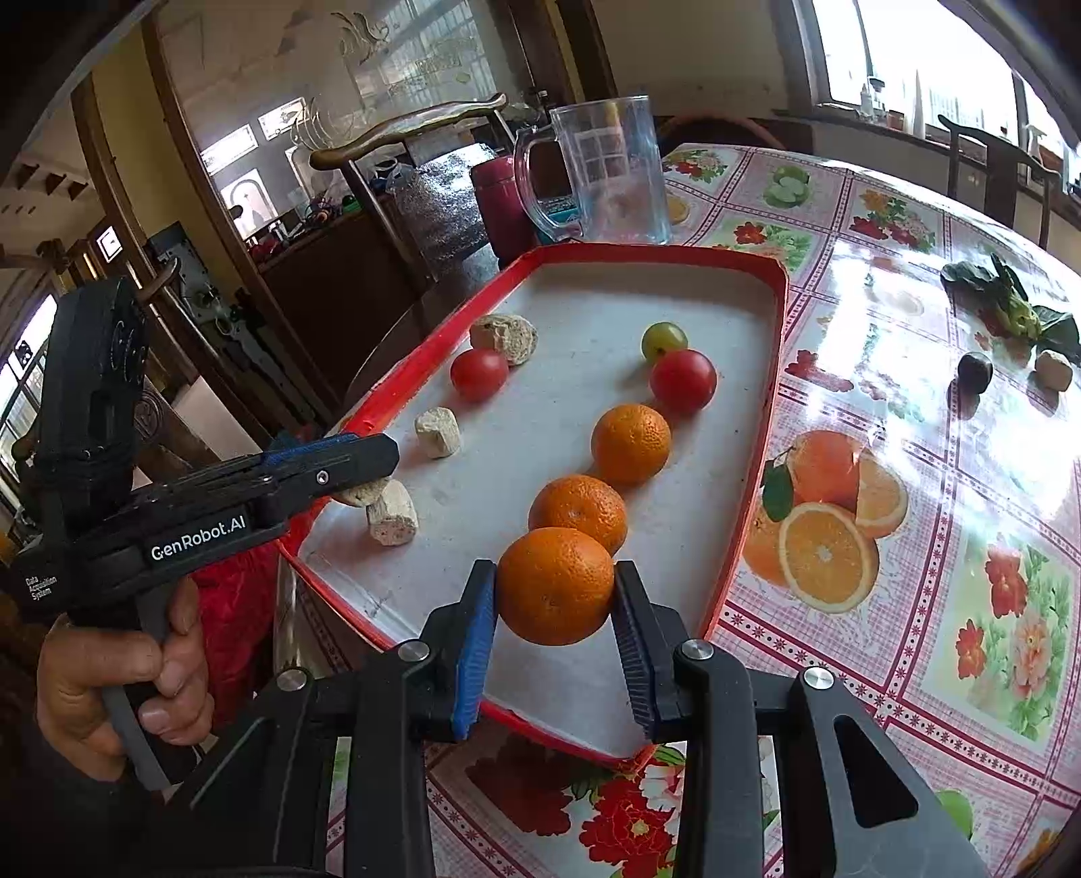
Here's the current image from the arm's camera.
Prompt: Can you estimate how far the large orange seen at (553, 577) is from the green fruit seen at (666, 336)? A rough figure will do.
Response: Somewhere around 6 inches.

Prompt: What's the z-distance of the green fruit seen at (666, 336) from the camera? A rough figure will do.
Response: I'd say 8 inches.

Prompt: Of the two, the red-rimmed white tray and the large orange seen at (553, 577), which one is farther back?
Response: The red-rimmed white tray sits farther back.

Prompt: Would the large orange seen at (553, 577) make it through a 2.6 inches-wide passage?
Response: Yes.

